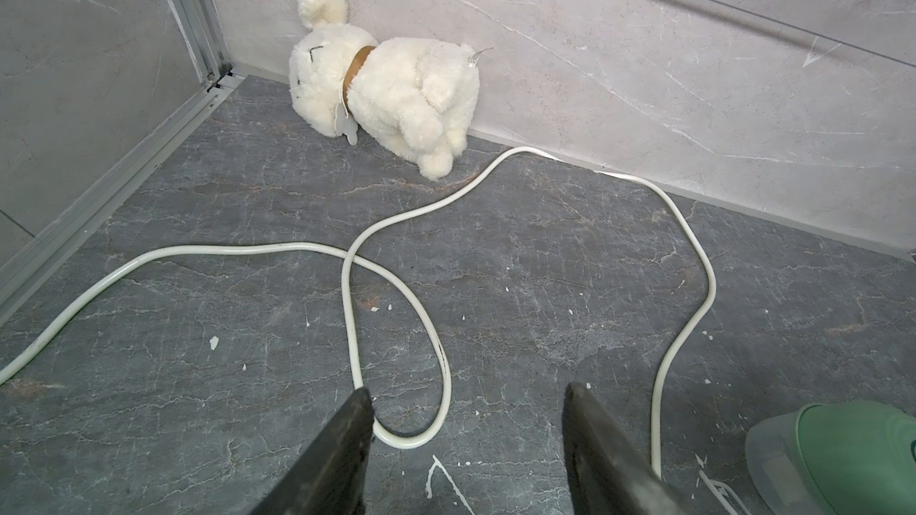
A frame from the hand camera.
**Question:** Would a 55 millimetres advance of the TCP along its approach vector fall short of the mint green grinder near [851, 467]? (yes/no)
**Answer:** Yes.

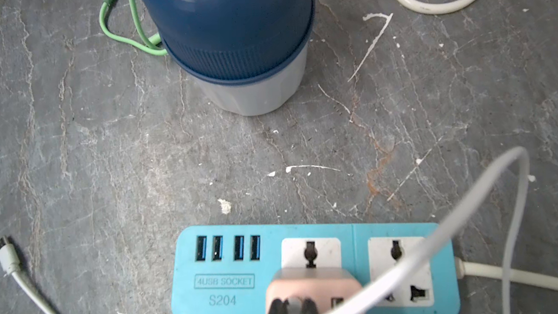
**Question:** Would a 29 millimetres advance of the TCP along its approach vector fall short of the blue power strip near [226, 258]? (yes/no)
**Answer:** Yes.

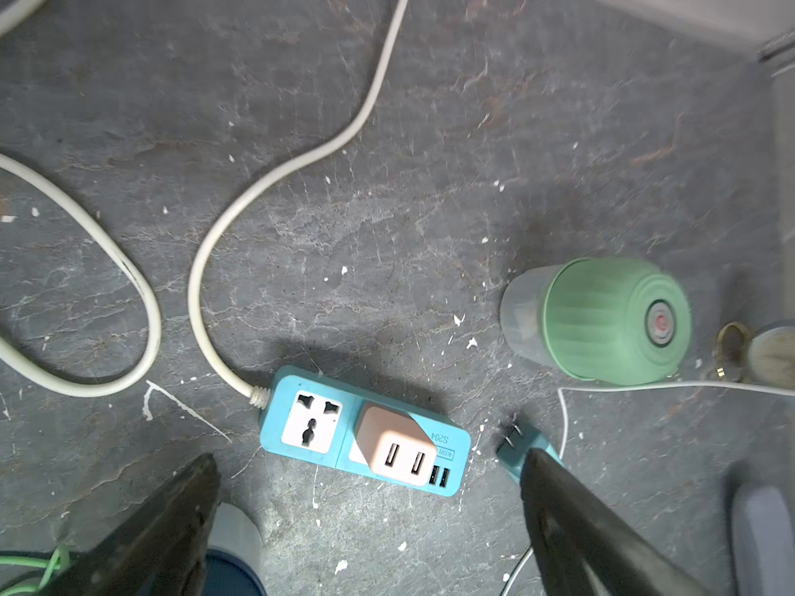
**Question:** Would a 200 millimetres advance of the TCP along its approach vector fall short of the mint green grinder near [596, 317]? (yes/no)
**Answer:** No.

